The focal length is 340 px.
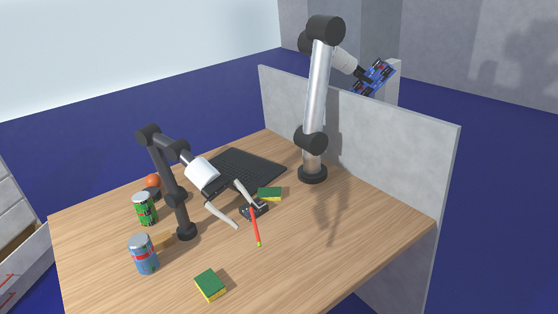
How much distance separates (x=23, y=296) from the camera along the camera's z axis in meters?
1.935

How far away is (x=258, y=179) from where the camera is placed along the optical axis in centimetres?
141.3

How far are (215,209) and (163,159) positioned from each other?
24.5 cm

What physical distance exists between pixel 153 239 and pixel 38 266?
55.43 inches

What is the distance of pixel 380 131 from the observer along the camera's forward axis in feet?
3.880

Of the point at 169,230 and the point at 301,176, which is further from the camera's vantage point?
the point at 301,176

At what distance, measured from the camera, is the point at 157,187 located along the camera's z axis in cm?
139.4

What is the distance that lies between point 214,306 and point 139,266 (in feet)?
0.899

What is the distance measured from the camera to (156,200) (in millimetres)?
1356

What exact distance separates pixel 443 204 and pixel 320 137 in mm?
475

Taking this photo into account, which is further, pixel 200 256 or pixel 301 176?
pixel 301 176

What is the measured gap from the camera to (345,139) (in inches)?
53.26

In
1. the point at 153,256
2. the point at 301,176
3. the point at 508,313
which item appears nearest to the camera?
the point at 153,256

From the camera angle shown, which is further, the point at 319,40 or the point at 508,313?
the point at 508,313

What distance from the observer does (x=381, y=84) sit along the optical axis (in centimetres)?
139.8

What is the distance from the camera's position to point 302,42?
1.231 m

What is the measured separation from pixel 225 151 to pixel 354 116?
0.676 meters

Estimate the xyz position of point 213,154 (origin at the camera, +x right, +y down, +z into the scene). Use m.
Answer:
(-0.323, -0.014, 1.659)

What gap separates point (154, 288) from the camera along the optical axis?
0.997 m

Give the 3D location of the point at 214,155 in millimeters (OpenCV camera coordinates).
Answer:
(-314, -8, 1647)

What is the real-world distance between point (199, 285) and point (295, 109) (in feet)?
2.923

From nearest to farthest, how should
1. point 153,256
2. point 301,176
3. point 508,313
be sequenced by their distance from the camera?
1. point 153,256
2. point 301,176
3. point 508,313

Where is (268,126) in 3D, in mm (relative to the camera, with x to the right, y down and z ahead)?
(-59, -164, 1836)
